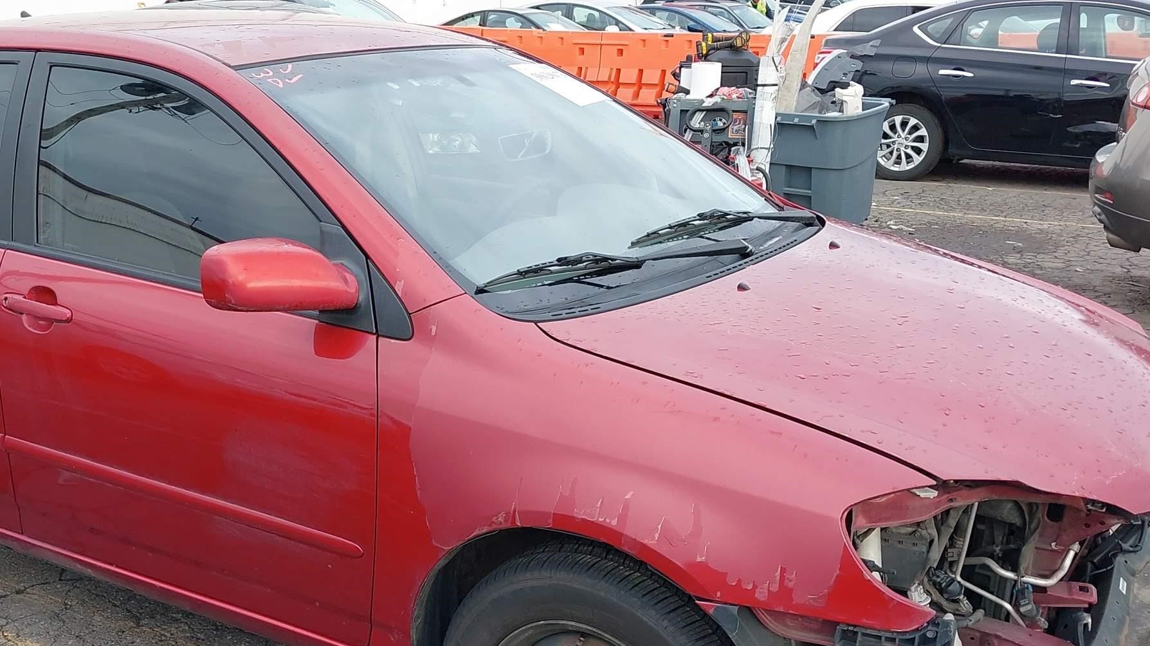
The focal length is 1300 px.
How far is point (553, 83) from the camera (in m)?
3.793
